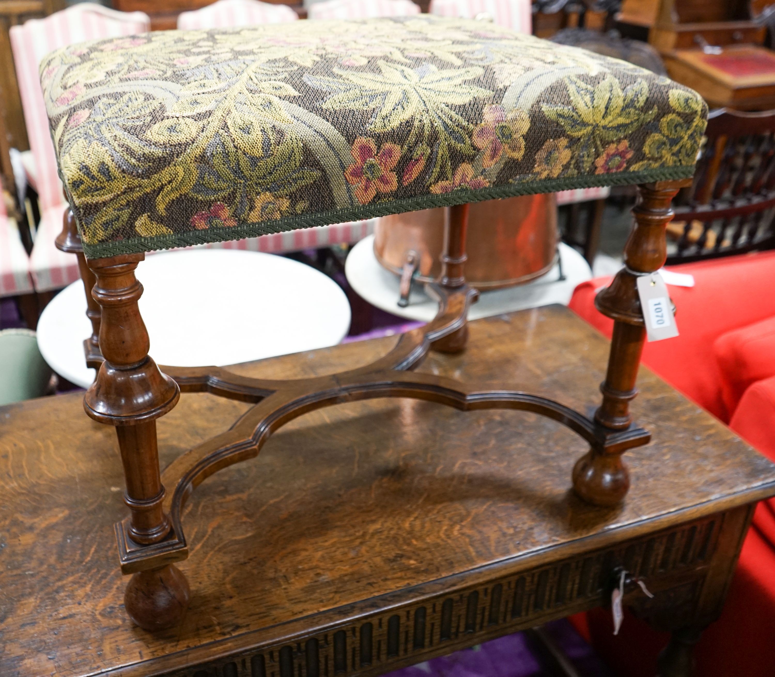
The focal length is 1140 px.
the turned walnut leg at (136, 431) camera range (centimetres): 106.9
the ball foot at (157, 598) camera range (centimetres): 113.6
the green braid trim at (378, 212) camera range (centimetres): 108.2
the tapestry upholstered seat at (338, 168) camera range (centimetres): 104.1
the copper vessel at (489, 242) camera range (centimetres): 209.1
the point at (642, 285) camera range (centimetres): 122.3
